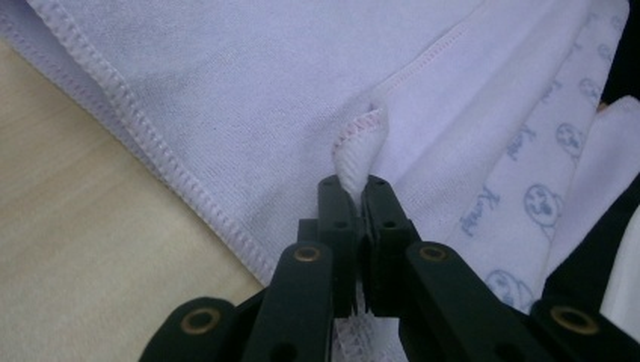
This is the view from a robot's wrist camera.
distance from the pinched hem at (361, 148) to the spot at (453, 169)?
Roughly 6.0 cm
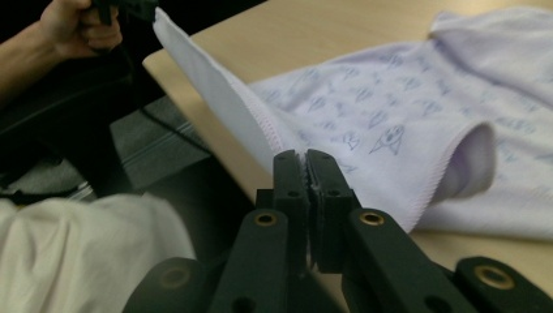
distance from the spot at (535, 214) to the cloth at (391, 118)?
Roughly 15.1 cm
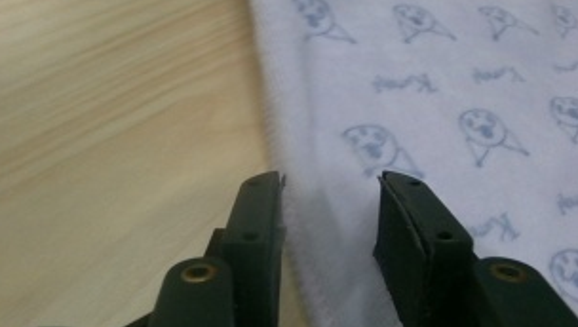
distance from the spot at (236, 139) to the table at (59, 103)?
Roughly 5.1 cm
